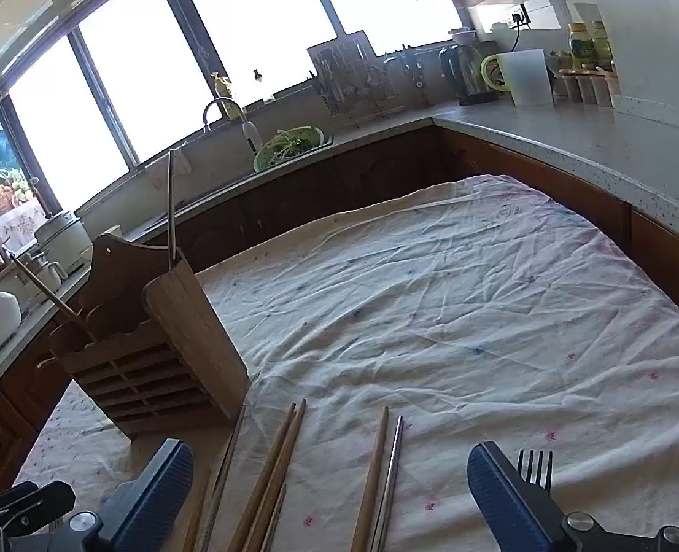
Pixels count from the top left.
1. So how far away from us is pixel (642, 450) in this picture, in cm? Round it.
about 14cm
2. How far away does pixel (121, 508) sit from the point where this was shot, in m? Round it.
about 0.07m
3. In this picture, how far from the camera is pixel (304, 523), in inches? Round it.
about 7in
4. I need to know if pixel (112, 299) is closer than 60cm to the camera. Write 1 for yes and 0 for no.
1
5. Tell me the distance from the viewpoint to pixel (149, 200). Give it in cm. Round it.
about 179cm
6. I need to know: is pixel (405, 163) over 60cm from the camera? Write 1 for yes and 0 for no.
1
